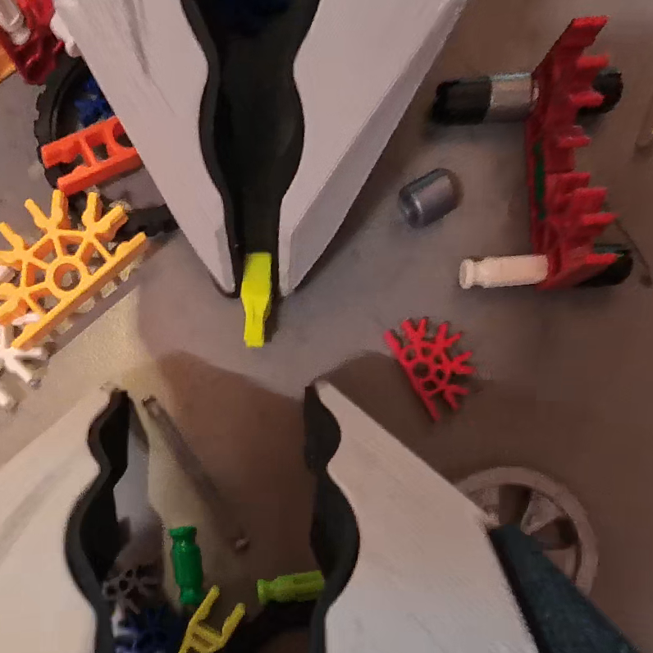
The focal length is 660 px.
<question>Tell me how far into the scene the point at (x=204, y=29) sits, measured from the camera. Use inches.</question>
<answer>Maybe 4.5 in.</answer>
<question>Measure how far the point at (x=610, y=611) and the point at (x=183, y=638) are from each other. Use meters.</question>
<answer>I get 0.097 m.</answer>
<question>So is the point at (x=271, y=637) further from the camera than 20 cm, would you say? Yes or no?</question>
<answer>no</answer>
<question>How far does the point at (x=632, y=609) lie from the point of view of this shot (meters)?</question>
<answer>That's 0.152 m.</answer>
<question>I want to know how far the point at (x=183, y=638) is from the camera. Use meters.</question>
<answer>The depth is 0.137 m.</answer>
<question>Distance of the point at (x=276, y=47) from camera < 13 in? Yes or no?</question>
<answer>yes</answer>
